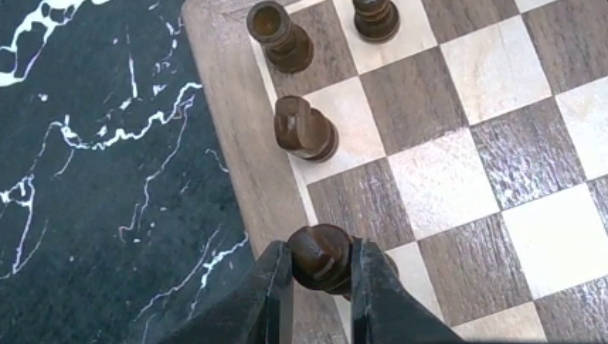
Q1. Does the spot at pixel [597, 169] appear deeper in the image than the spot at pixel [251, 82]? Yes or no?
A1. no

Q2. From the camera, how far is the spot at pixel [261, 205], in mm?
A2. 219 mm

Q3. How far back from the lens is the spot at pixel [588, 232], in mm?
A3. 192 mm

